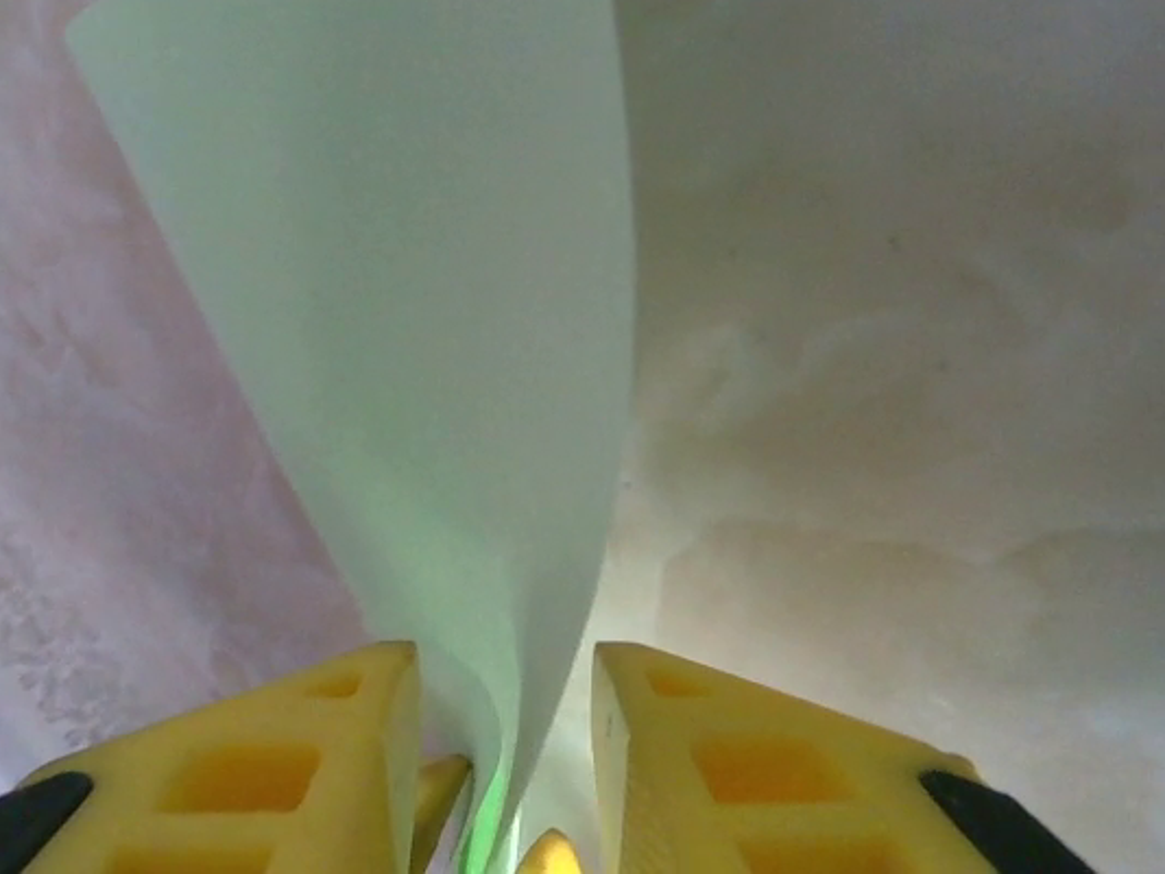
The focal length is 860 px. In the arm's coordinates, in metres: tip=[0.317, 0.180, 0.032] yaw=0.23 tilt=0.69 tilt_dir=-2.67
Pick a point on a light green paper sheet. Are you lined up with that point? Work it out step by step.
Light green paper sheet: pixel (358, 88)
Where the gripper would land if lowered straight down: (618, 560)
Offset right in the image ≈ -0.037 m
Offset up in the image ≈ 0.053 m
Image right, in the arm's axes = (cos(yaw), sin(yaw)) = (cos(0.23), sin(0.23)) = (0.974, 0.228)
Image up, in the arm's axes = (-sin(yaw), cos(yaw)) = (-0.228, 0.974)
Move = offset right * image right + offset up * image up = -0.037 * (0.974, 0.228) + 0.053 * (-0.228, 0.974) = (-0.048, 0.043) m
Target = tip + move = (0.317, 0.180) + (-0.048, 0.043) = (0.269, 0.223) m
Distance to move = sqrt((-0.048)^2 + 0.043^2) = 0.064 m
Lined up (within 0.02 m)? 0.064 >= 0.02, so no
